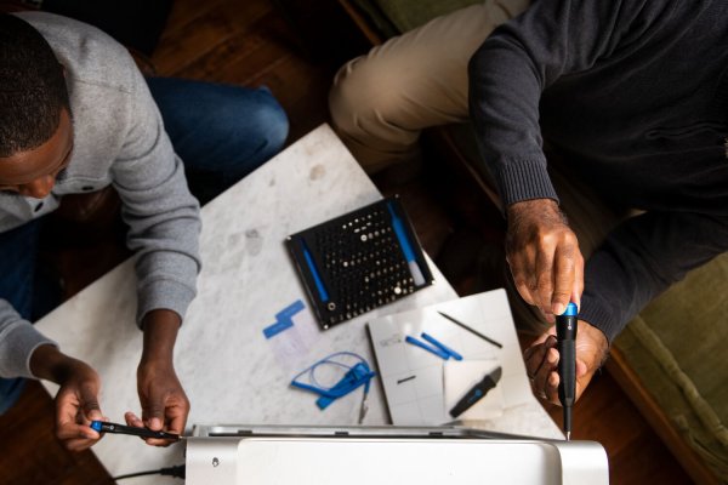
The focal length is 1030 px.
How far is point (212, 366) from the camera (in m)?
1.52
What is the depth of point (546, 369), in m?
1.39
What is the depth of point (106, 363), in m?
1.52
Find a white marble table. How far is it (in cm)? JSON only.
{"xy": [240, 314], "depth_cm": 154.0}
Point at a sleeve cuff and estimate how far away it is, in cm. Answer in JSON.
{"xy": [524, 182], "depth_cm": 137.7}
